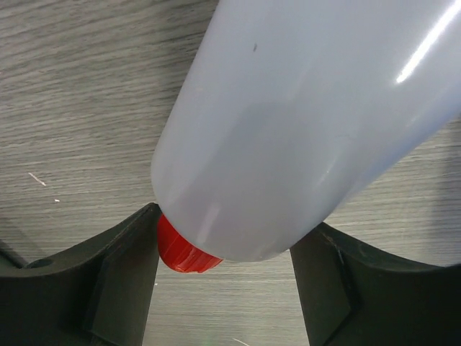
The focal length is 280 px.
1. If a flash went off at the camera, which object would its light reach first, the red cap at (179, 252) or the white squeeze bottle at (302, 123)? Return JSON.
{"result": "the white squeeze bottle"}
2. Suppose a toss meant for the red cap at (179, 252) hit the white squeeze bottle at (302, 123) instead. Did it go wide to the left or right of the target, as seen by the camera? Return JSON.
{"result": "right"}
3. Pushing the red cap at (179, 252) over toward the white squeeze bottle at (302, 123): left or right, camera view? Return JSON.
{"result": "right"}
4. Using a heat-style depth colormap where near is light and far is dark, would the red cap at (179, 252) or the white squeeze bottle at (302, 123) be the lighter patch? Answer the red cap at (179, 252) or the white squeeze bottle at (302, 123). Return JSON.
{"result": "the white squeeze bottle"}
